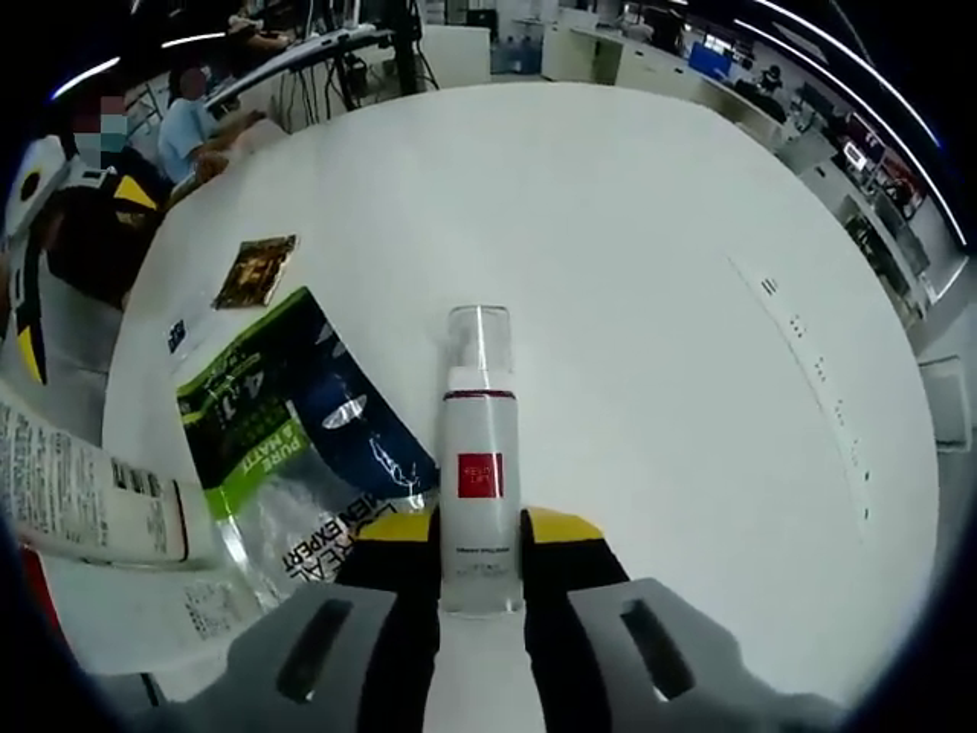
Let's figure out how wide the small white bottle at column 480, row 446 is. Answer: The small white bottle at column 480, row 446: about 2.7 centimeters.
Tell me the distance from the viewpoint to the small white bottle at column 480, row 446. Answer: The camera is 11.2 centimeters from the small white bottle at column 480, row 446.
